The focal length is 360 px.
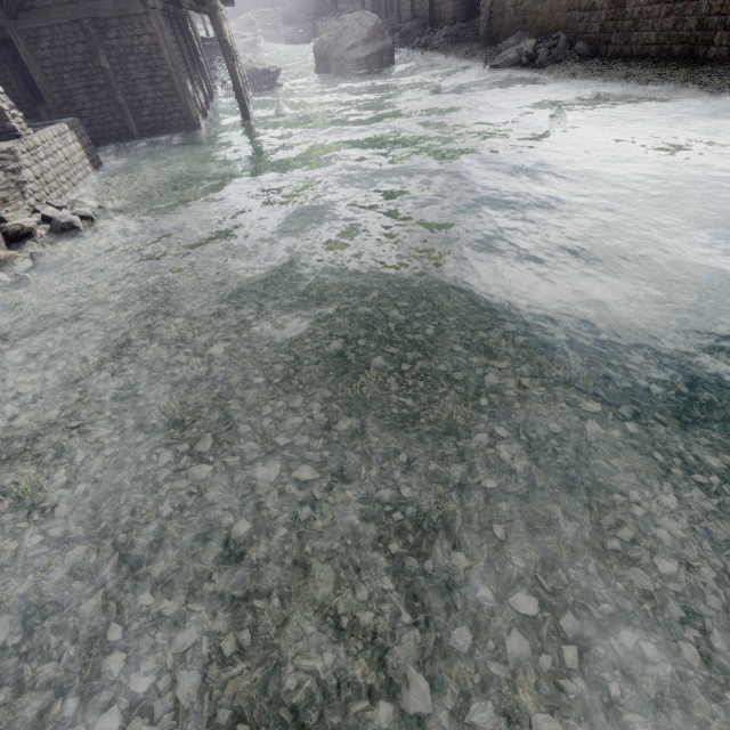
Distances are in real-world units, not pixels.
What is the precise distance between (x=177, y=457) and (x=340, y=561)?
2.30 meters

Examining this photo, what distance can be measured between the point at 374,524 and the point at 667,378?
13.8ft

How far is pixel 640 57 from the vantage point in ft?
53.0

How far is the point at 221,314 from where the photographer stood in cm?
648

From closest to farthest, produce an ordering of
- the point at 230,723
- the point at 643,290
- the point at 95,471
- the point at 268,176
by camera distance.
the point at 230,723 < the point at 95,471 < the point at 643,290 < the point at 268,176

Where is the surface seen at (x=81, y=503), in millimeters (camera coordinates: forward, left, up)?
(3924, 3047, -1490)

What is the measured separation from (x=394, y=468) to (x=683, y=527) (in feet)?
9.09

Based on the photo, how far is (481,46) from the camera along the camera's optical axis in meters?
25.2

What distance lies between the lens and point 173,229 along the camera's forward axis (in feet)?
30.4

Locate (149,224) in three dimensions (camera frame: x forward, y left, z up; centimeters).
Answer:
(962, 567, 371)

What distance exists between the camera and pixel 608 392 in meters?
4.65

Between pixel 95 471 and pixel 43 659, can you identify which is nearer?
pixel 43 659

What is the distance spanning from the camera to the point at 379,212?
9531 millimetres

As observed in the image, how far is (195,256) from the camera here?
8203 millimetres

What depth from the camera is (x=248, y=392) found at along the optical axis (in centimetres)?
504

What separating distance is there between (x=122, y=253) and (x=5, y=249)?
2.34m

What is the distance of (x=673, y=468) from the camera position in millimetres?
3842

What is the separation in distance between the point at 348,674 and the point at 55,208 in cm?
1255

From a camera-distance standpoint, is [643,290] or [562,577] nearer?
[562,577]

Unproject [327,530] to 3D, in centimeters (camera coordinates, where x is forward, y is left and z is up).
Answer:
(361, 37, -164)

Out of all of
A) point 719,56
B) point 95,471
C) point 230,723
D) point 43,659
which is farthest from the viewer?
point 719,56

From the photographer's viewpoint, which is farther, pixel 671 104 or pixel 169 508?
pixel 671 104

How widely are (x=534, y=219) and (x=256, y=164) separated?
398 inches
